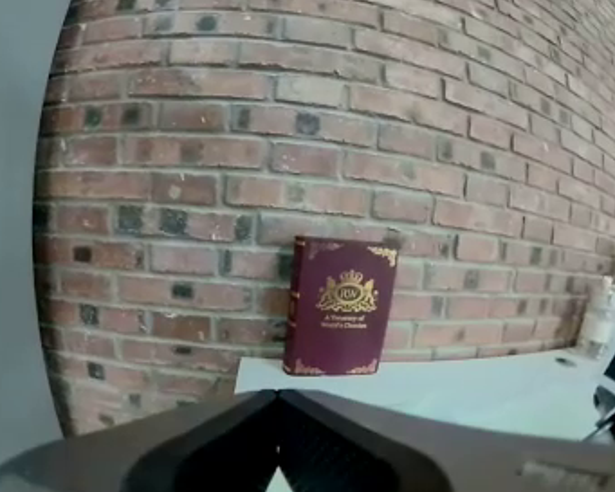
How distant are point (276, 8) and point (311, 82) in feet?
0.511

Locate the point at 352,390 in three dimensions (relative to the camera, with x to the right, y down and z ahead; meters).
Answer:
(0.073, 0.220, 0.390)

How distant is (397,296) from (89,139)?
0.602 metres

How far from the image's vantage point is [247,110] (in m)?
0.397

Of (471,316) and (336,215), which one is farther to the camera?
(471,316)

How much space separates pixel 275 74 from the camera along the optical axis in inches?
15.66

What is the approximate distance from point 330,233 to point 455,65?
41.4cm

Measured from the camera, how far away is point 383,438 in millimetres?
65

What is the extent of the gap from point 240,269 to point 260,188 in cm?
13.3

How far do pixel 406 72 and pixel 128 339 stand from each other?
68.5 cm

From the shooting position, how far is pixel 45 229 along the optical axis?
350mm

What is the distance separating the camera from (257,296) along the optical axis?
433 mm

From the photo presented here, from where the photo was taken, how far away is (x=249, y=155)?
1.334ft

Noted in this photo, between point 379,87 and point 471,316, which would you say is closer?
point 379,87

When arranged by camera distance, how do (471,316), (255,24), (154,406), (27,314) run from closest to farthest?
1. (27,314)
2. (255,24)
3. (154,406)
4. (471,316)

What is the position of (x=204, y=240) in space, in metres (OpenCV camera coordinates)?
(-0.162, -0.009, 0.409)

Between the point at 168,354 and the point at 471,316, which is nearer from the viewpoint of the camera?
the point at 168,354

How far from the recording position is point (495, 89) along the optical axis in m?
0.471

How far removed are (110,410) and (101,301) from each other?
237 millimetres

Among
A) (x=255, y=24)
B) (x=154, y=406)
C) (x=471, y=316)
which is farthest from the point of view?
(x=471, y=316)

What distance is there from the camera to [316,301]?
0.398 metres

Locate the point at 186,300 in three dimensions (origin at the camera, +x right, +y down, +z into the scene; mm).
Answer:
(-197, 90, 412)

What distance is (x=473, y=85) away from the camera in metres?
0.461
